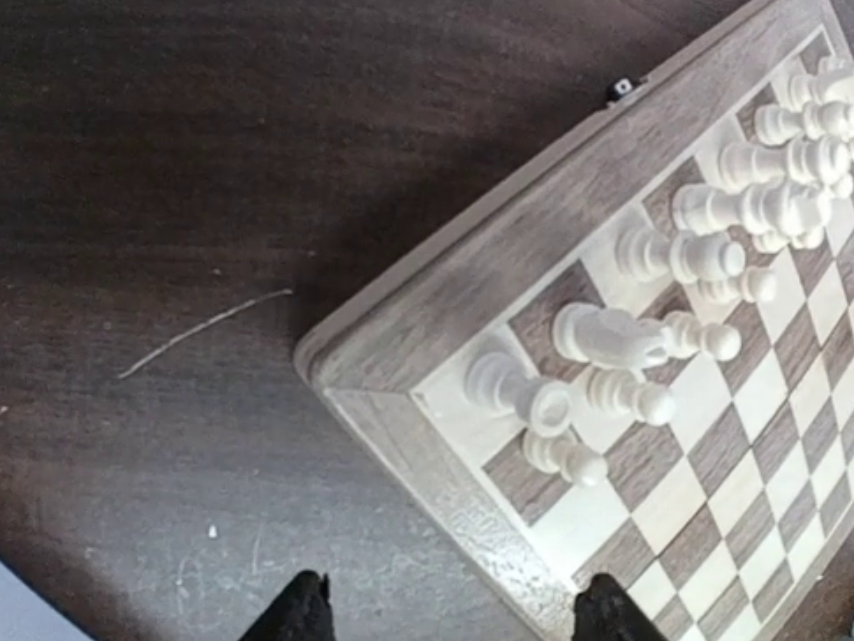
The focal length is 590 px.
Q1. The distance from the gripper fingertips to the board seen at <724, 508> is what? Give it in cm.
A1. 17.1 centimetres

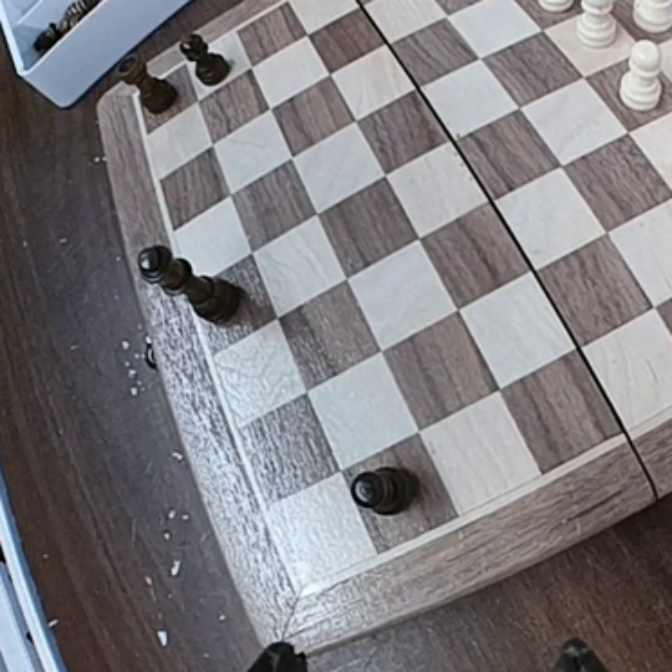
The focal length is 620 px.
Q2. The distance from the gripper fingertips to the square checkered board seen at <400, 338> is what? Give it in cm.
A2. 12.9 centimetres

